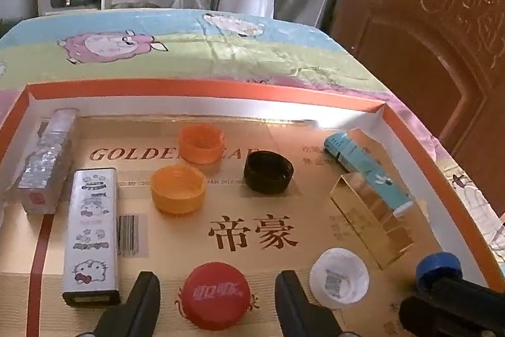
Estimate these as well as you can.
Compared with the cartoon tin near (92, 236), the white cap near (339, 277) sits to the right in the photo.
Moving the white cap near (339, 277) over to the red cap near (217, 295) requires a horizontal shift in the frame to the left.
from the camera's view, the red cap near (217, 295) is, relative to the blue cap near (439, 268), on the left.
